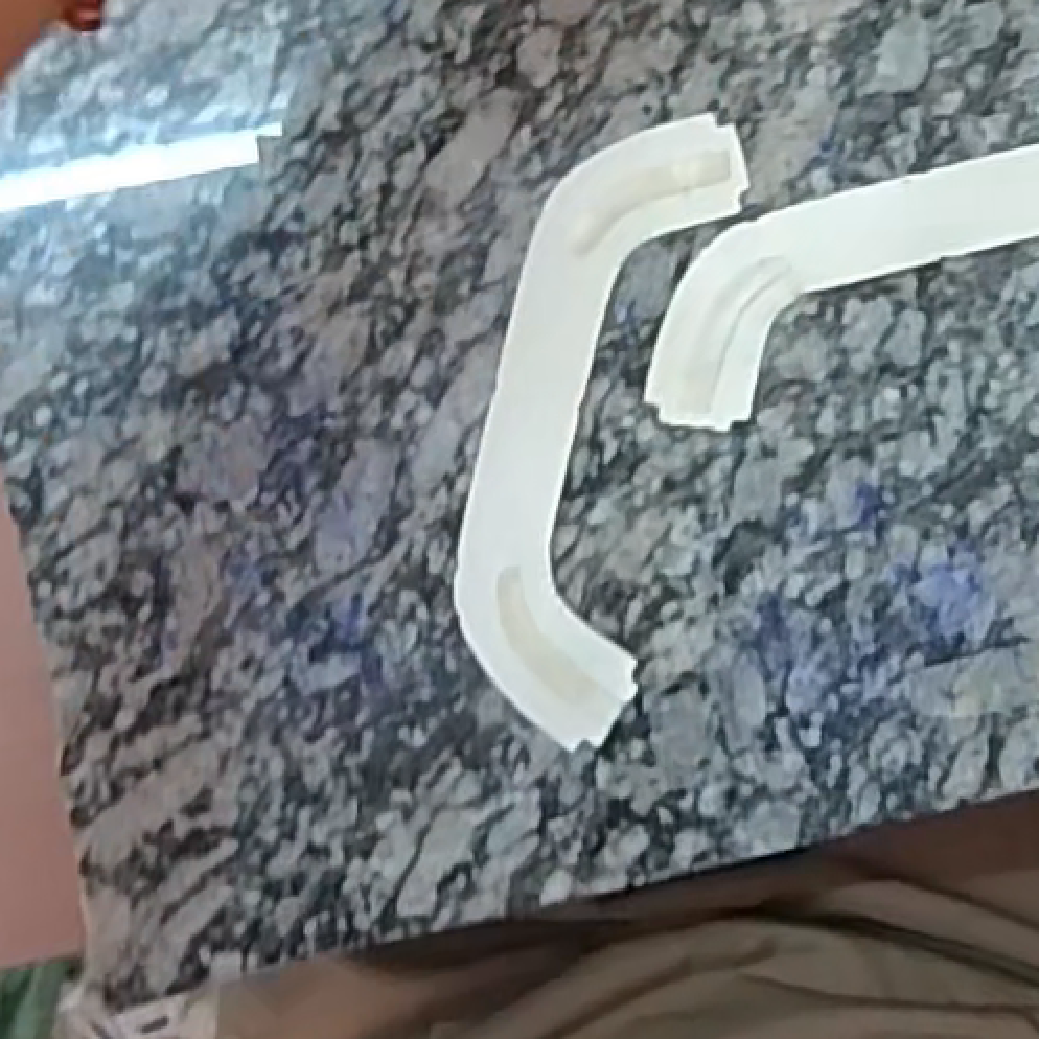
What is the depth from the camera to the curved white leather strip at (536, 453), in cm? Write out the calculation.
Opposite edges: (707, 113), (563, 748)
True size parallel to the image plane: about 17.3 cm
Size in pixels = sqrt((707 - 563)^2 + (748 - 113)^2) = 651 px
Focal length: about 1290 px
Distance = focal length * true size / size in pixels = 1290 * 17.3 / 651 = 34.3 cm
